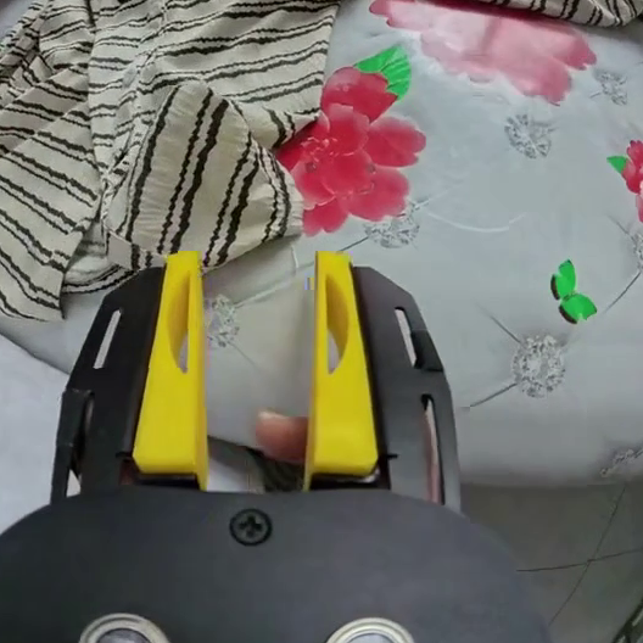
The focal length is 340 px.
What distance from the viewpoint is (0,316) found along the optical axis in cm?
22.2

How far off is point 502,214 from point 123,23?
16.77 inches

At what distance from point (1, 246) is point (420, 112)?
0.402m

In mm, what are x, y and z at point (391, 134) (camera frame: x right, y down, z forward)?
(57, -131, 225)

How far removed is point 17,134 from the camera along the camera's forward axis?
234 millimetres

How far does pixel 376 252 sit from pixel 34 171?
13.26 inches

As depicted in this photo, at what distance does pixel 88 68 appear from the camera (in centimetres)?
22.4

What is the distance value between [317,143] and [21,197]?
11.77 inches

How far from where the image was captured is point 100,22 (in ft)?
0.771

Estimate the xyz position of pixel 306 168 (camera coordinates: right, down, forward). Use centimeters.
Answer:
(-0.8, -10.8, 22.8)

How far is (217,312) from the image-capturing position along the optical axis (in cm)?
21.6

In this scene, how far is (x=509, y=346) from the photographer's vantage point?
205 millimetres

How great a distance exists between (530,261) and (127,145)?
12.70 inches

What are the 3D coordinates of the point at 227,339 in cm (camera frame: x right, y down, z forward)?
(-6.0, 1.2, 21.5)

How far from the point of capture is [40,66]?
24.0 centimetres

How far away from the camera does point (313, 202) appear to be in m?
0.224

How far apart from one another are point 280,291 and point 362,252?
0.058 meters

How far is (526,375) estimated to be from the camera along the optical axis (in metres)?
0.202
